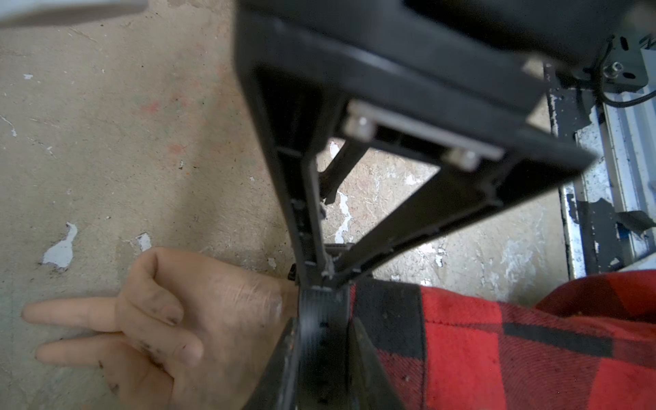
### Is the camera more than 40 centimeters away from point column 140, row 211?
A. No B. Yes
A. No

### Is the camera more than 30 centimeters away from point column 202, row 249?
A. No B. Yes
A. No

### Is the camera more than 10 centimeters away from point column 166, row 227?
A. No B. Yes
B. Yes

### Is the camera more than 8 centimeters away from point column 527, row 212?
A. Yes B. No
A. Yes

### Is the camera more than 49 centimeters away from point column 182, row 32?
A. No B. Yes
A. No

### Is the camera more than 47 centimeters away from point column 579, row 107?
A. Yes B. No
B. No

